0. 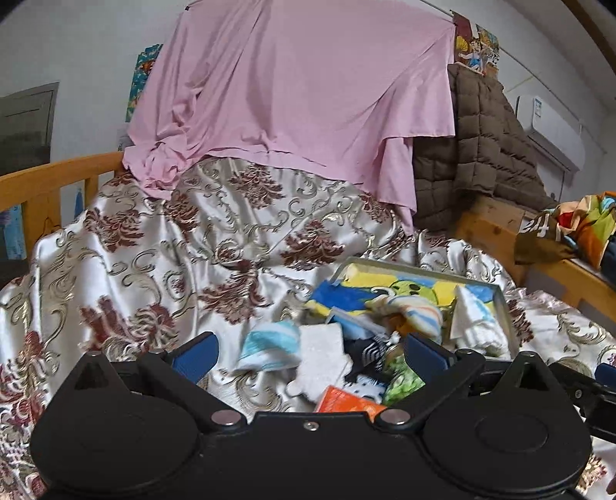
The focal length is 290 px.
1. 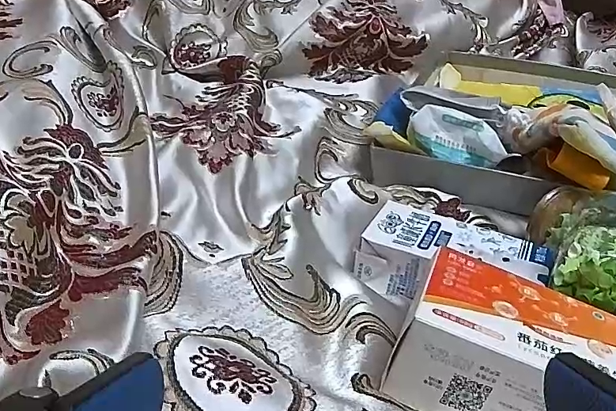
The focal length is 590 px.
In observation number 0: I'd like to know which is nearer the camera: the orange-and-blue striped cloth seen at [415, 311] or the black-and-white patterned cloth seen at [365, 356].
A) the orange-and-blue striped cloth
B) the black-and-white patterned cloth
B)
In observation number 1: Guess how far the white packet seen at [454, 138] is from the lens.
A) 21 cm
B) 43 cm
B)
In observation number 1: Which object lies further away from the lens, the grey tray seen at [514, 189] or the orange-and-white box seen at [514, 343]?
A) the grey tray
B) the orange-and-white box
A)
